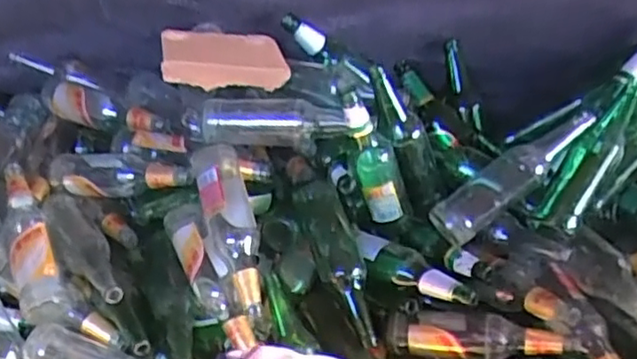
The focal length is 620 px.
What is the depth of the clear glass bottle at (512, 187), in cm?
92.2
